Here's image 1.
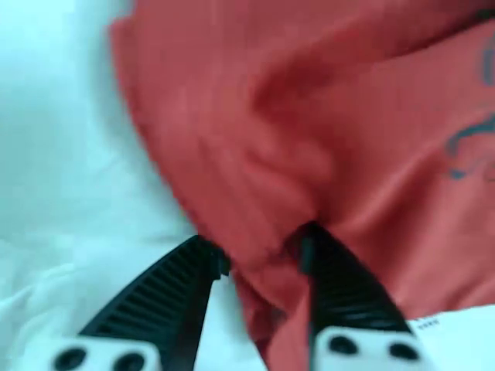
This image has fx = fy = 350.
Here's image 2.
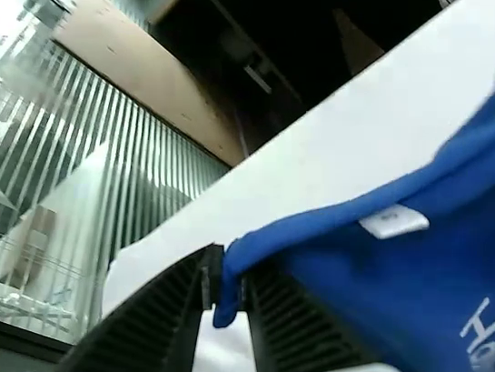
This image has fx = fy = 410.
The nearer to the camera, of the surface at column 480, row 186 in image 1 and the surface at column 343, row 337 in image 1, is the surface at column 343, row 337 in image 1.
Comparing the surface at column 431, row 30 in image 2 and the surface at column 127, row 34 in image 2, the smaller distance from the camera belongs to the surface at column 431, row 30 in image 2.
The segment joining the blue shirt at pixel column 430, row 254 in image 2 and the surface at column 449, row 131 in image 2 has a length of 31.1 centimetres.
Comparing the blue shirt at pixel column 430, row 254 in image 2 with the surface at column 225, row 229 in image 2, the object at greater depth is the surface at column 225, row 229 in image 2.
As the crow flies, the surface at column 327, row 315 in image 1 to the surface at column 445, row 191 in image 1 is 7.4 centimetres.
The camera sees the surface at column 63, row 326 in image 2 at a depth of 70.8 centimetres.
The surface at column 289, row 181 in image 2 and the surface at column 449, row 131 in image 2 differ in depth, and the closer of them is the surface at column 449, row 131 in image 2.
